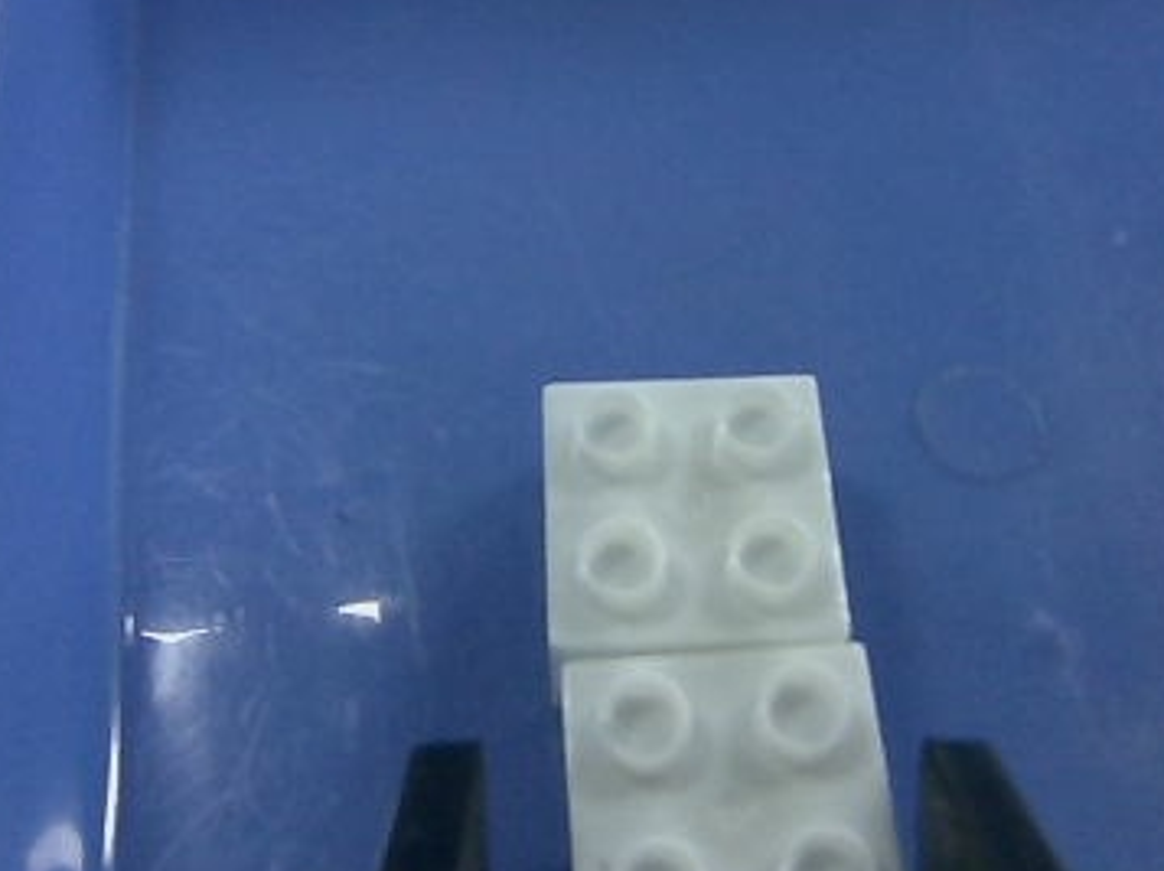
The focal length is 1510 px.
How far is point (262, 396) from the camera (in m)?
0.197
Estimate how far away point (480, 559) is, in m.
0.184
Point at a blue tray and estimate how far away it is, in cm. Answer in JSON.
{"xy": [1051, 14], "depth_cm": 23.5}
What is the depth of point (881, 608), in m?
0.181
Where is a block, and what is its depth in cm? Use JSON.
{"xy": [731, 820], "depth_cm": 14.8}
